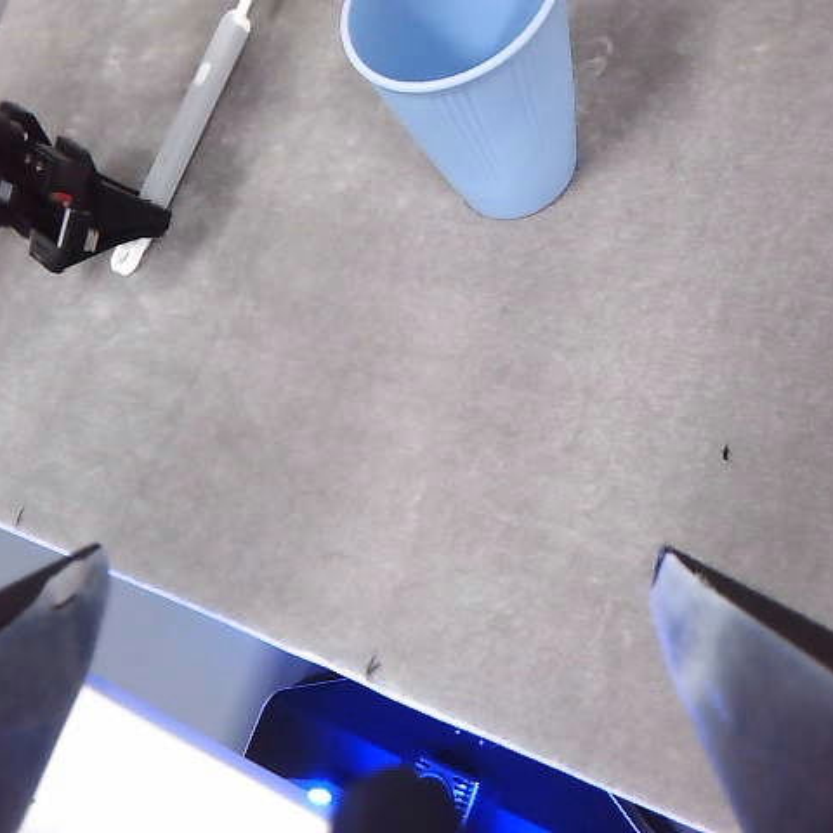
- Give the lateral move that would center the gripper on the cup @ (474, 96). Measure in inches. Return JSON. Use signs: + is right.
- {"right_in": 1.2}
- Measured only along the gripper's pointing direction, how far away from the fingertips is the cup @ (474, 96) (inches)? Return JSON.
- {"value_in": 6.8}
- Hey, is the brush @ (190, 122) within 30 inches of your fingertips right now? Return JSON.
- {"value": true}
- Please tell me if, in the camera image, the end effector must shift up or down to be aimed at the cup @ (474, 96). Return JSON.
- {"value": "up"}
